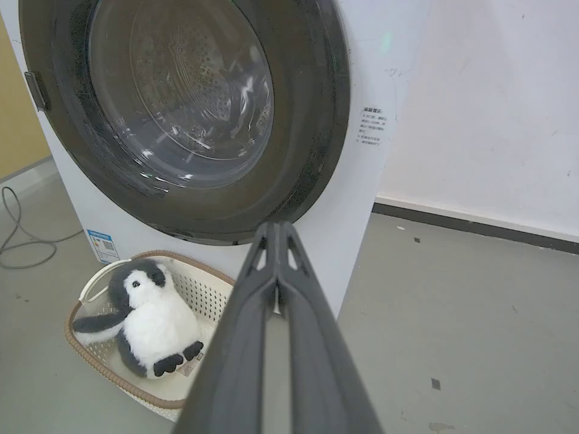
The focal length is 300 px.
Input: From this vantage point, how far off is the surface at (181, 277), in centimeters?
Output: 61.8 centimeters
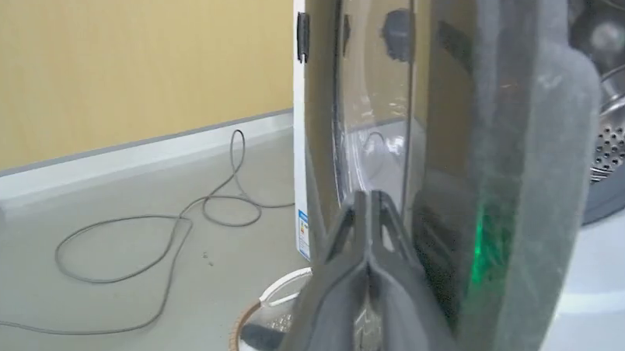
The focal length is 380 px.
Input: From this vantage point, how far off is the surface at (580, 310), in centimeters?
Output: 33.1 centimeters
